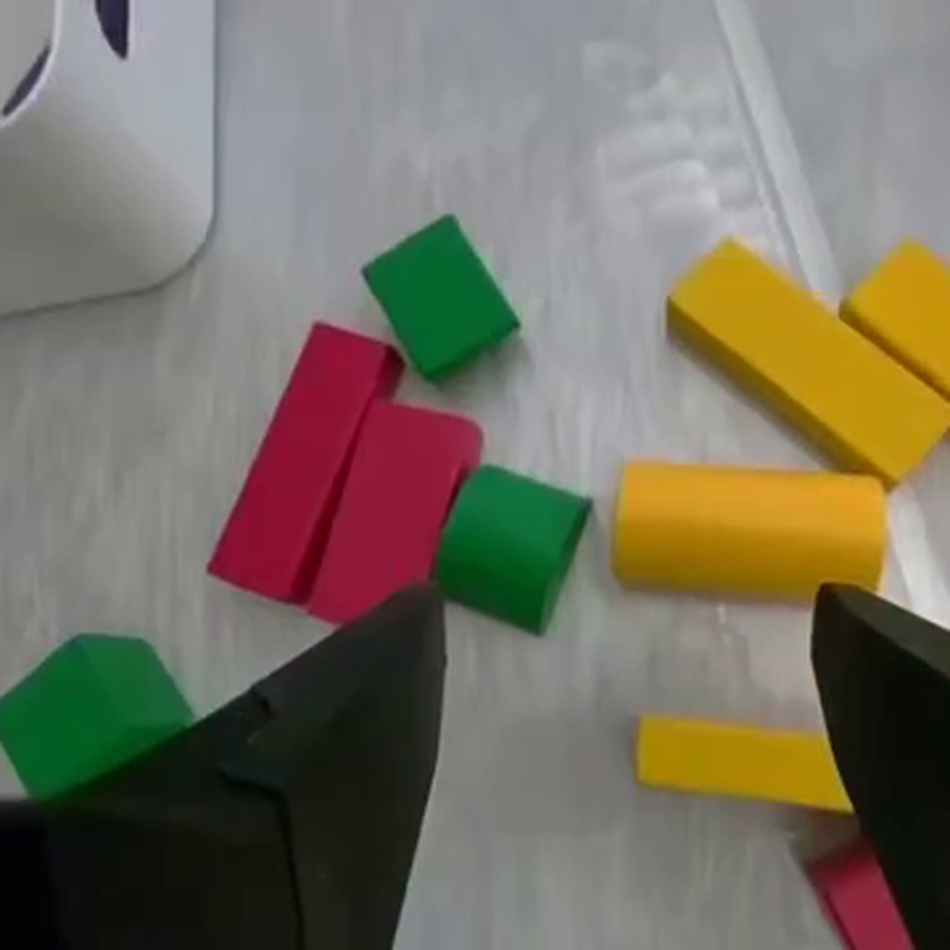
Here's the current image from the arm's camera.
(1) A crop window is centered on the green block located at 510,550. To re-center it on the short yellow block located at 748,529, which way should it slide, right or left?
Solution: Right.
(2) Which way, right or left in the camera view, would the green block located at 510,550 need to slide to close the horizontal gap with the short yellow block located at 748,529?
Solution: Right.
